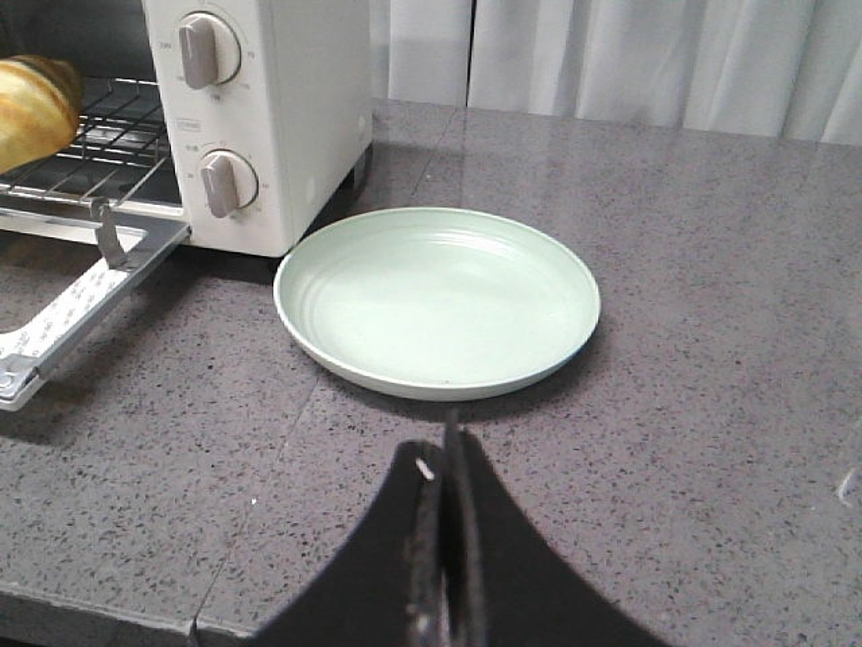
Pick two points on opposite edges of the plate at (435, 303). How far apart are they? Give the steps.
Physical span ≈ 18.8 cm
Opposite edges: (276, 304), (598, 304)
Span in the image = 598 - 276 = 322 px
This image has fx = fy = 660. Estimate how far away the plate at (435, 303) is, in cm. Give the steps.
Depth = focal length * physical span / span in the image = 660 * 18.8 / 322 = 38.5 cm
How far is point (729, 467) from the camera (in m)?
0.328
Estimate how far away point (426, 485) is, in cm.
9.4
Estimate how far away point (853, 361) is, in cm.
40.0
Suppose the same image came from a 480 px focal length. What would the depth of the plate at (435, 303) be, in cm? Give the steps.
Depth = focal length * physical span / span in the image = 480 * 18.8 / 322 = 28.0 cm
